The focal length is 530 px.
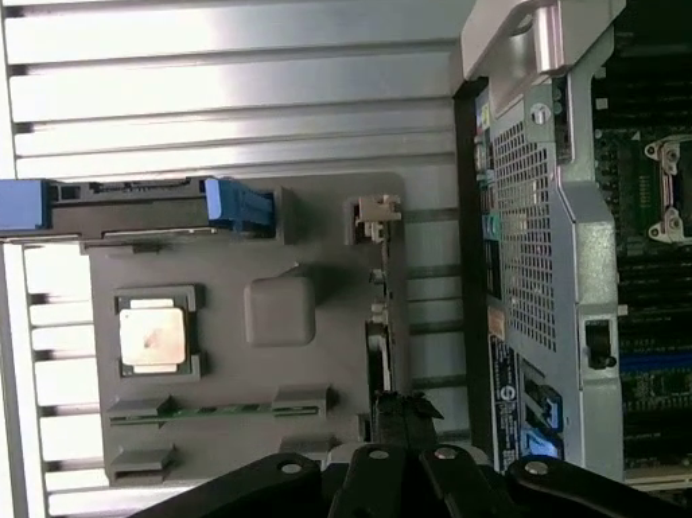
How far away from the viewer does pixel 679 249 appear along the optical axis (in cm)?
34.8

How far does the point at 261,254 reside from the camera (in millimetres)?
371

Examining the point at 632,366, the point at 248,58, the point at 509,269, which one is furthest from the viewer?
the point at 248,58

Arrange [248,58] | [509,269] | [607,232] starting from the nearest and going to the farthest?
1. [607,232]
2. [509,269]
3. [248,58]

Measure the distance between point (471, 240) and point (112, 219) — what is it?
0.737ft

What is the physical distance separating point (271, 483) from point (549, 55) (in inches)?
7.54

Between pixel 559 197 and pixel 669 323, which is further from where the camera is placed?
pixel 669 323

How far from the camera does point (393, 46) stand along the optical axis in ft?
1.207

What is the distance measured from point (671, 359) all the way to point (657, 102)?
0.573ft

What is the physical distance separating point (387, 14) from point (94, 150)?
0.226 metres

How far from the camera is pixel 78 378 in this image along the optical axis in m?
0.385

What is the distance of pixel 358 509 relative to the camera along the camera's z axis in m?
0.086

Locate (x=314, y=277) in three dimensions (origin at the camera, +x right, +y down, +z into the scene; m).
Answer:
(-0.021, 0.013, 0.372)

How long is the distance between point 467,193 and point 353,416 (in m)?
0.175

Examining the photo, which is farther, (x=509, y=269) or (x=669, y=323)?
(x=669, y=323)

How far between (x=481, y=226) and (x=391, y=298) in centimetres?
10.1

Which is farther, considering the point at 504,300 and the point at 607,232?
the point at 504,300

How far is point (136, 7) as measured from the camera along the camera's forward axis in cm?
37.3

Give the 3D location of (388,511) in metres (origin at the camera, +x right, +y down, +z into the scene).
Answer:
(0.007, 0.040, 0.085)

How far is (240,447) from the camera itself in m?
0.378

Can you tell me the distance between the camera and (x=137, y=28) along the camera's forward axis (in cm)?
37.3

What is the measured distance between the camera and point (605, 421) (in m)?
0.206

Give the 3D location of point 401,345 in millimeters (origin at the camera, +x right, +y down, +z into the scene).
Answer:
(40, 61, 377)
